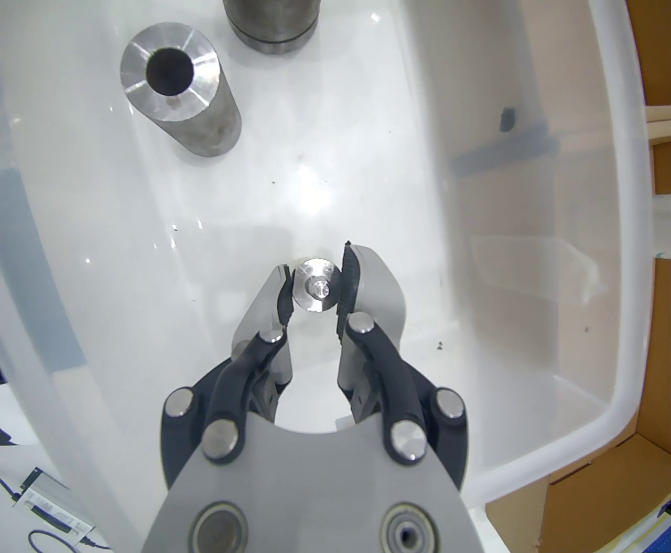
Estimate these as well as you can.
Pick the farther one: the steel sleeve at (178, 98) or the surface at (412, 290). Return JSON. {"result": "surface at (412, 290)"}
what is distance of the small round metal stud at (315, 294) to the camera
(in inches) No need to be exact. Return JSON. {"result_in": 5}
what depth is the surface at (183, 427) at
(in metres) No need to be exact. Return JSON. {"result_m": 0.06}
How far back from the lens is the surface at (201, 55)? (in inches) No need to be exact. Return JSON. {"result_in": 4}
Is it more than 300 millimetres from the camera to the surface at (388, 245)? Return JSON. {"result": false}
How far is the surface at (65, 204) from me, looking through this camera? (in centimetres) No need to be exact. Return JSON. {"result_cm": 14}
